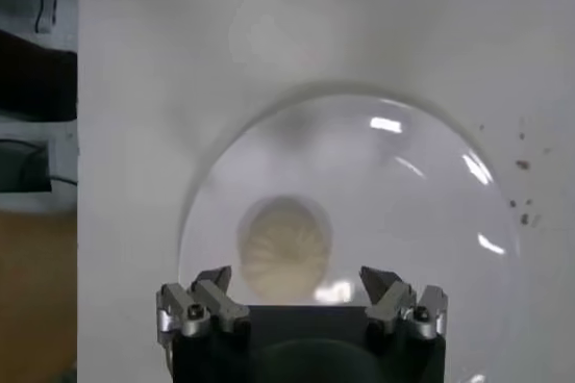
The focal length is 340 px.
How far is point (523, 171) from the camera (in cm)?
35.0
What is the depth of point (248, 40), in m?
0.340
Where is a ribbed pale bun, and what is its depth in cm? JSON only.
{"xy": [284, 239], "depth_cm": 32.4}
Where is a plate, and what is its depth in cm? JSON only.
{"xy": [432, 260], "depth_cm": 34.0}
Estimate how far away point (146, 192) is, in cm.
32.9
